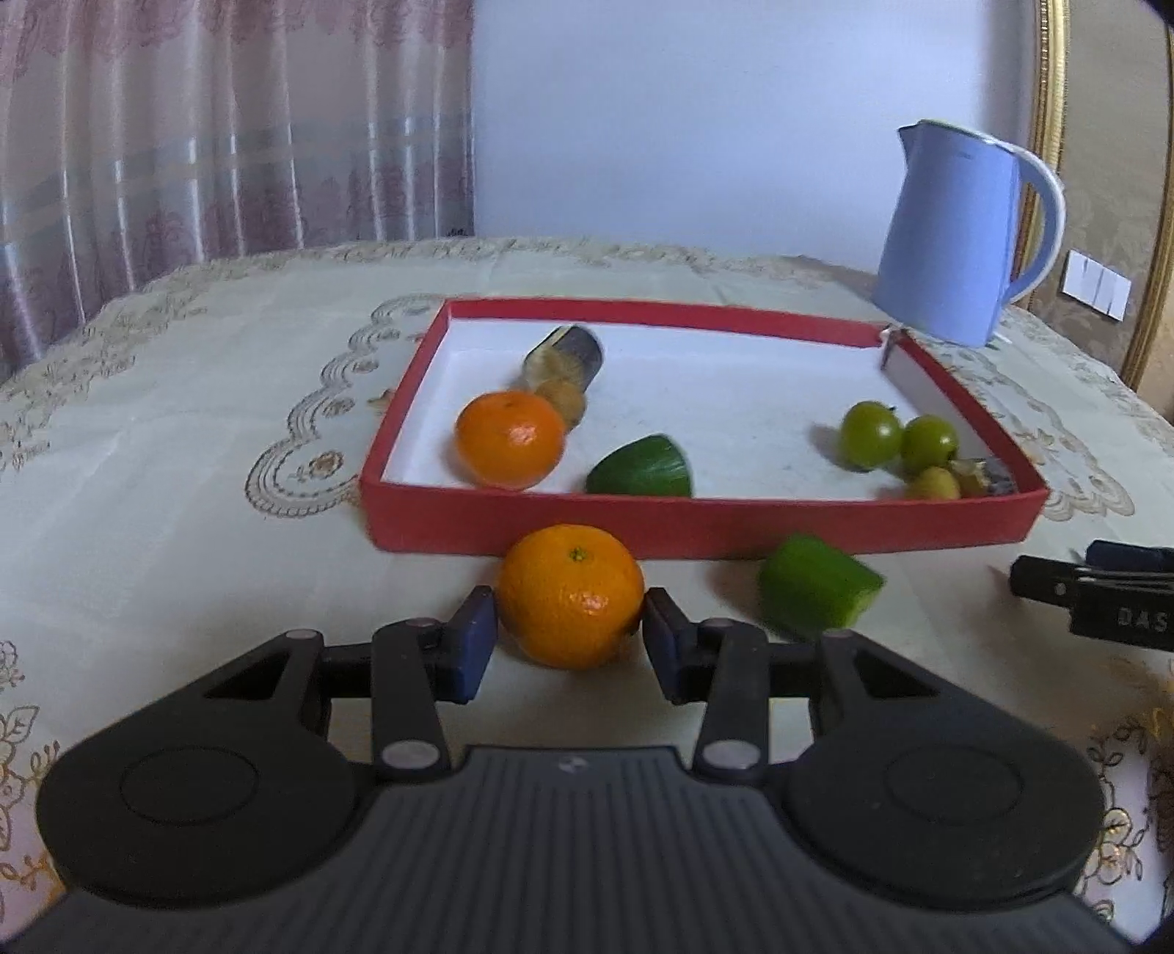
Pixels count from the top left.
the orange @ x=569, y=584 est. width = 37 mm
